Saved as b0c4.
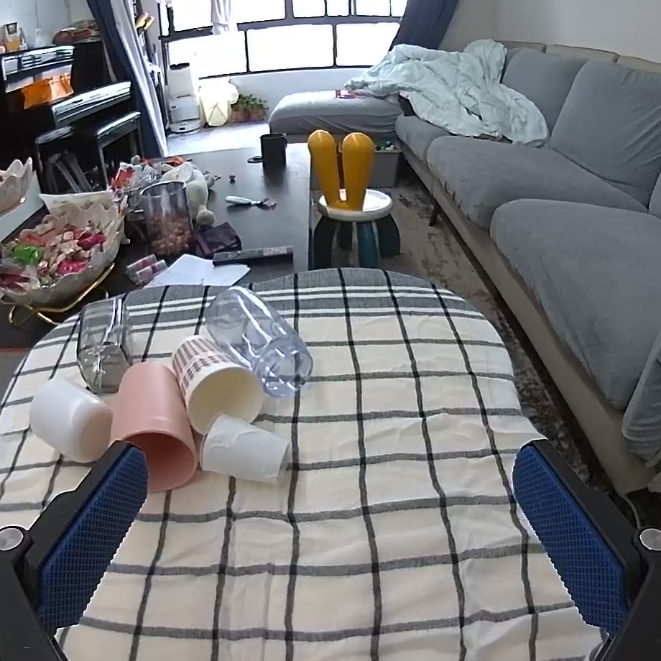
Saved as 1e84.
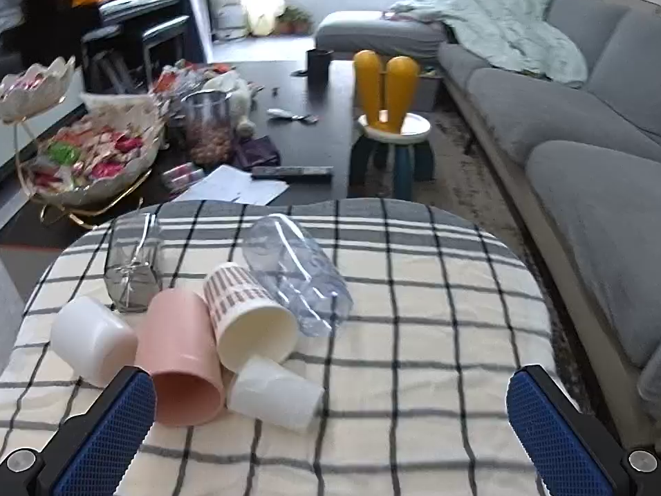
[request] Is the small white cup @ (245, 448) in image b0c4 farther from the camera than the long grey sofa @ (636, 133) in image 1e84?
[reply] No.
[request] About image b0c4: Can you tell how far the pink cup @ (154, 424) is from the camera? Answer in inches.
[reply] 12.2
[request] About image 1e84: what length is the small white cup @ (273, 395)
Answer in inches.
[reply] 2.6
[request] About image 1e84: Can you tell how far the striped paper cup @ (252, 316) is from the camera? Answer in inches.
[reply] 13.0
